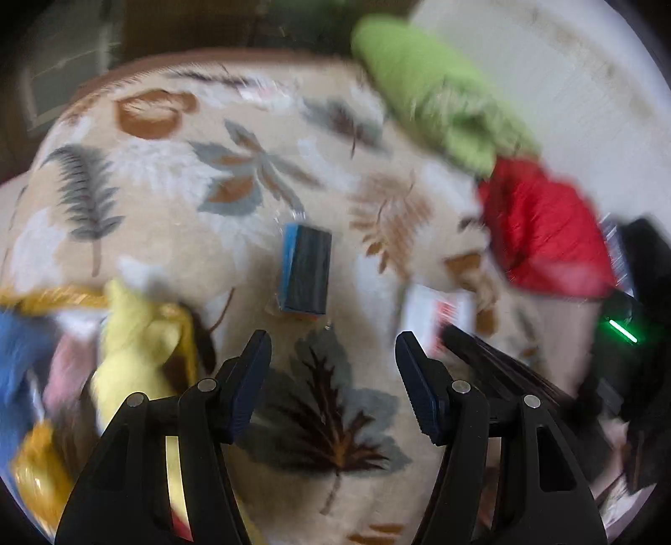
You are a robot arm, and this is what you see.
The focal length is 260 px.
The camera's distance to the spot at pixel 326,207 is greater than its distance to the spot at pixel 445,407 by 196 millimeters.
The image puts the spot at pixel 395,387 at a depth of 217 millimeters.
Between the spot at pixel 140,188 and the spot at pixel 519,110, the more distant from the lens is the spot at pixel 519,110.
